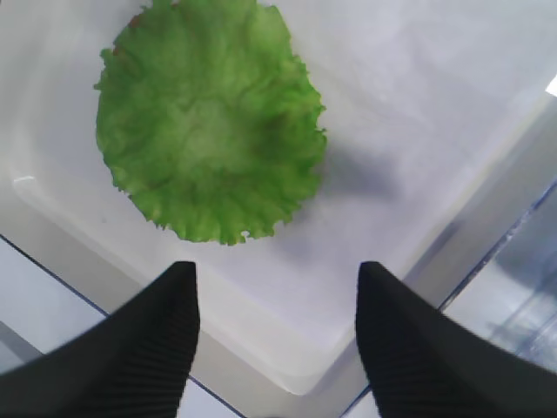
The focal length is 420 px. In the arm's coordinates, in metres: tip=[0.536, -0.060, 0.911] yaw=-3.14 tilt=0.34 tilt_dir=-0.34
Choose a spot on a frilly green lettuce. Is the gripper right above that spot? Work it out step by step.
Frilly green lettuce: at (211, 117)
Where the gripper would land: (337, 201)
Error right in the picture: about -0.057 m
Error up in the picture: about 0.039 m
Picture right, in the arm's axes = (cos(yaw), sin(yaw)) = (cos(-3.14), sin(-3.14)) = (-1.000, -0.002)
Picture up, in the arm's axes = (-sin(yaw), cos(yaw)) = (0.002, -1.000)
Move = error right * picture right + error up * picture up = -0.057 * (-1.000, -0.002) + 0.039 * (0.002, -1.000) = (0.057, -0.039) m
Goal = tip + move = (0.536, -0.060) + (0.057, -0.039) = (0.593, -0.099) m
Distance to move = sqrt(0.057^2 + (-0.039)^2) = 0.069 m
Lined up (within 0.02 m)? 0.069 >= 0.02, so no
